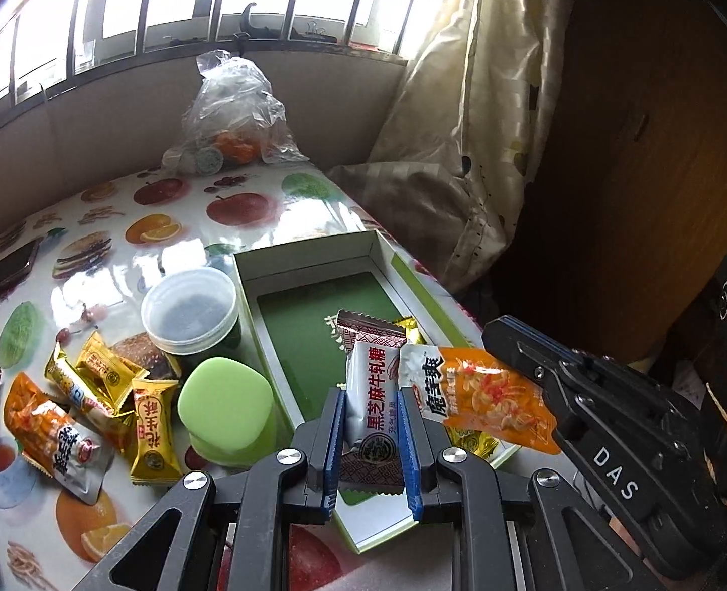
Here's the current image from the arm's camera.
the depth at the surface at x=425, y=242? A rough figure will do.
631 mm.

What's the distance from my viewpoint to the surface at x=138, y=386? A rough figure will do.
171 mm.

What's the 3D distance the surface at x=425, y=242 to the surface at x=505, y=194? A rough figure will do.
205 mm.

How far is the surface at x=201, y=243 away from the surface at x=116, y=349? A rough figure will do.
153 mm.

